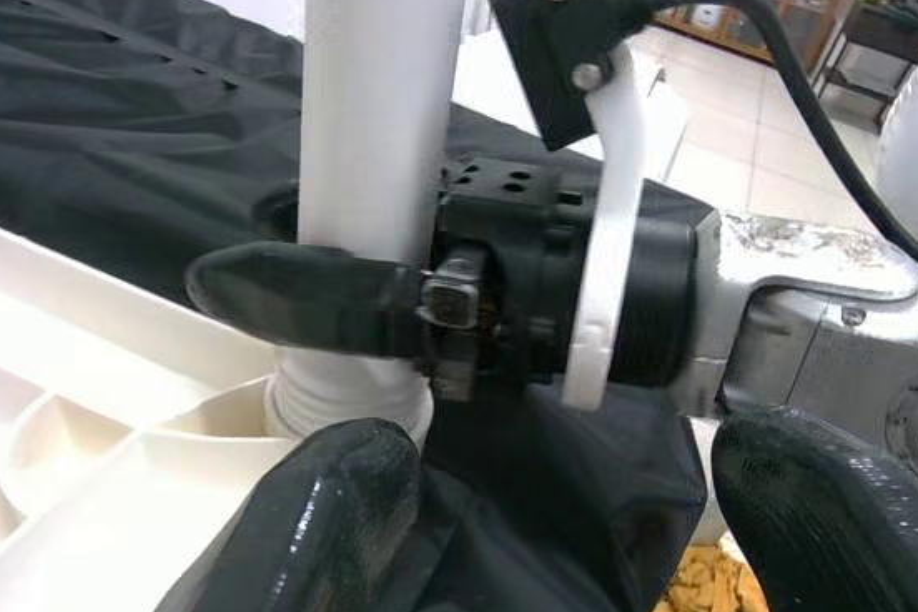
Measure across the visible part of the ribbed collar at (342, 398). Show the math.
True span ≈ 5.1 cm
Edge pixels: (265, 390), (433, 408)
Apparent span = √((433 − 265)² + (408 − 390)²) = 169 px
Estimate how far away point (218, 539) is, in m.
0.070
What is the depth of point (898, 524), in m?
0.063
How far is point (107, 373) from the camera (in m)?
0.212
